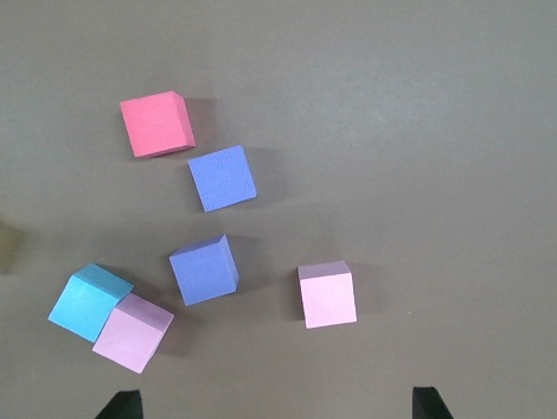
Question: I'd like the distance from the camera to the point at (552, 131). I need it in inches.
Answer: 22.1 in.

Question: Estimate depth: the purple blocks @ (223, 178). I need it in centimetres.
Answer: Approximately 51.7 cm.

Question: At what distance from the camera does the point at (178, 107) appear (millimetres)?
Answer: It's 518 mm away.

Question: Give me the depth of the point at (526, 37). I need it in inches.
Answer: It's about 21.6 in away.

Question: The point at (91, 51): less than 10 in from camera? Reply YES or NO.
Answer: NO

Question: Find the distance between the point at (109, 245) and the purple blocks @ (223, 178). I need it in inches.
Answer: My estimate is 7.3 in.

